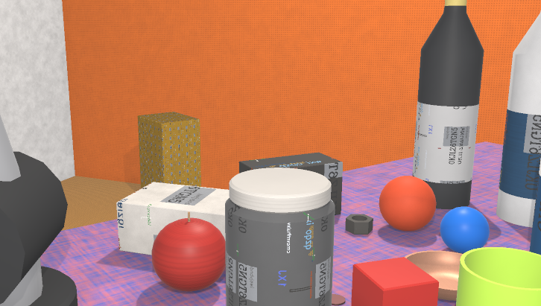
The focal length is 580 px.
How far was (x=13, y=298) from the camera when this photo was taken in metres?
0.487

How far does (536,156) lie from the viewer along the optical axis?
77.9 centimetres

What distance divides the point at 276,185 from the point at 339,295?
0.199m

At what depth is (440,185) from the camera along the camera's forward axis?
0.864m

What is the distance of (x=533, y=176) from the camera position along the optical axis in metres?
0.786

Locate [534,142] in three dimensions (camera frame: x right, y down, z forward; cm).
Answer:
(35.0, -1.4, 77.6)

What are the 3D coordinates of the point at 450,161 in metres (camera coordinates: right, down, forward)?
(0.263, 0.013, 0.853)

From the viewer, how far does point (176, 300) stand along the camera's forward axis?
23.07 inches

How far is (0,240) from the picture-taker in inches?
17.46

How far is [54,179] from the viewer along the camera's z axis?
54.5cm

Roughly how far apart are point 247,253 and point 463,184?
0.525m

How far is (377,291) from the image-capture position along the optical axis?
0.506 metres

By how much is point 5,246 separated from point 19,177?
0.239ft

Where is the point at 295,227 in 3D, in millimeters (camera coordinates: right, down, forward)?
(18, 55, 429)

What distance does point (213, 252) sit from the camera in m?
0.581

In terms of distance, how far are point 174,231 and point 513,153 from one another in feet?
1.597
